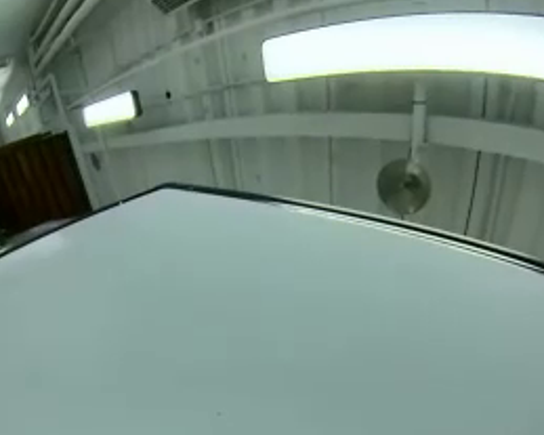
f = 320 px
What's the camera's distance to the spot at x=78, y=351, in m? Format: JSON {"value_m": 0.18}
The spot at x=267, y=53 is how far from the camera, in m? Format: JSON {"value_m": 1.37}
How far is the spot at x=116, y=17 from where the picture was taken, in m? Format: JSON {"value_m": 2.37}
